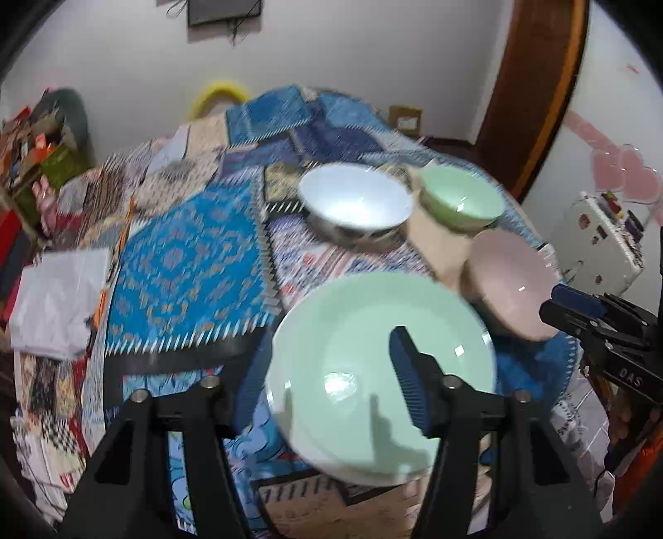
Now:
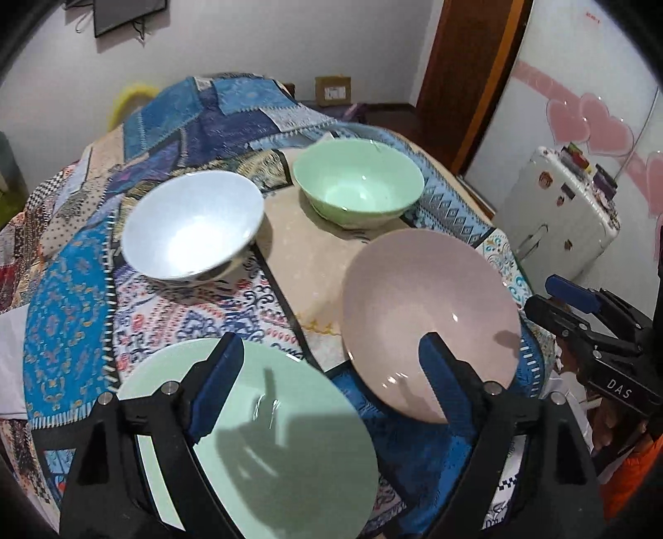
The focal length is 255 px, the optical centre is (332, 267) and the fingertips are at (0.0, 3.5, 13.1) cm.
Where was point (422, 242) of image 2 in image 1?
[507, 240]
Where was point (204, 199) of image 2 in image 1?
[361, 185]
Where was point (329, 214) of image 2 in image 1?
[446, 215]
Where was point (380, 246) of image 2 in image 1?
[485, 237]
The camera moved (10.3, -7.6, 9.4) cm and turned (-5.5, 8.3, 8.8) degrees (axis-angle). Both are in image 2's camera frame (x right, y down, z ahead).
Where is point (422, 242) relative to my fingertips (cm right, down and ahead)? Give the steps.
Same point in image 1: (507, 240)
Lens distortion: too large to triangulate
Depth ≈ 21.4 cm
Right of the camera ≈ 8.0 cm
Down from the camera ≈ -2.3 cm
Offset = (right, down, depth) - fingertips = (8.0, -2.3, 21.4) - (0.0, 3.5, 13.1) = (8.0, -5.8, 8.3) cm
Is that point where the fingertips would close? no
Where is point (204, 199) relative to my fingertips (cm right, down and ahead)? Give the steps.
Same point in image 1: (361, 185)
Lens distortion: too large to triangulate
Depth ≈ 24.3 cm
Right of the camera ≈ -13.7 cm
Down from the camera ≈ -7.4 cm
Offset = (right, down, depth) - fingertips = (-13.7, -7.4, 24.3) - (0.0, 3.5, 13.1) = (-13.7, -10.9, 11.2) cm
Is that point where the fingertips would close? no
